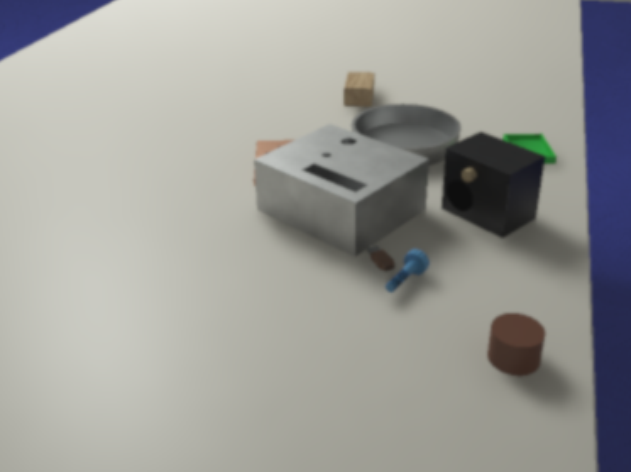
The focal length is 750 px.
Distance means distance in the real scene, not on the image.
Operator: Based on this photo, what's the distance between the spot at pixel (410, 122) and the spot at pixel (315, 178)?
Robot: Approx. 293 mm
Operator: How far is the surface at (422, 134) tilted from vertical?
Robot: Approx. 89 deg
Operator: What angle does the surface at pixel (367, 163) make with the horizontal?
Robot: Approx. 0 deg
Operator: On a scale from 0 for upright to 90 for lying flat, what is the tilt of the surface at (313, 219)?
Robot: Approx. 0 deg
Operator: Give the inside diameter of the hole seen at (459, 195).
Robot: Approx. 36 mm
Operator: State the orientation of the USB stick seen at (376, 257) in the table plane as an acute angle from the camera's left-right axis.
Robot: Approx. 67 deg
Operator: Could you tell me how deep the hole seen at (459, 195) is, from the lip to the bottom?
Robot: Approx. 21 mm
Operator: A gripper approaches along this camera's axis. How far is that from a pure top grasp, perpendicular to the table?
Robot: Approx. 57 deg
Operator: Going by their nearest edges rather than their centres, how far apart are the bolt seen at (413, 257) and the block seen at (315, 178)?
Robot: Approx. 49 mm
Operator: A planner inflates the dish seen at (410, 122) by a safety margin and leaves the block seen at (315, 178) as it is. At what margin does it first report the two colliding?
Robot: Approx. 45 mm
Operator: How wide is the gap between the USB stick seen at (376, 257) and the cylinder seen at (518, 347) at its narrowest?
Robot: Approx. 130 mm
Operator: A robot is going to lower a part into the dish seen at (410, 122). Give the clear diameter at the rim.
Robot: Approx. 129 mm
